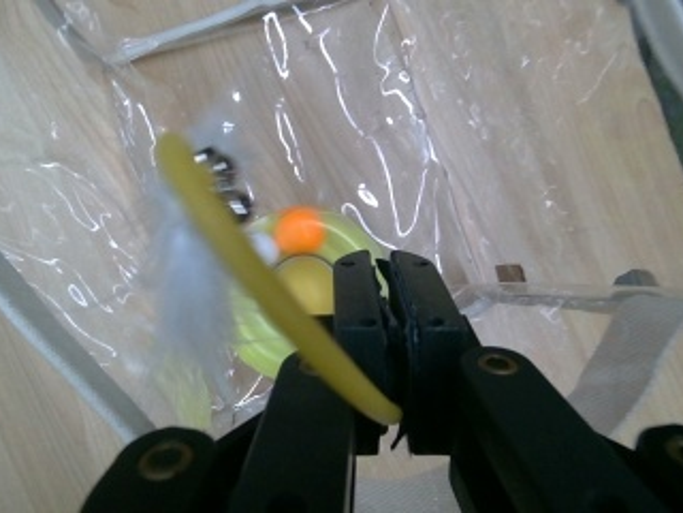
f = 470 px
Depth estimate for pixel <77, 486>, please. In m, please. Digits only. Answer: 0.282
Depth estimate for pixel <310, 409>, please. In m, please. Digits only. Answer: 0.065
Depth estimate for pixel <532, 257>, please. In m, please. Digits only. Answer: 0.339
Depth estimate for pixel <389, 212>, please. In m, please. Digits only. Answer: 0.320
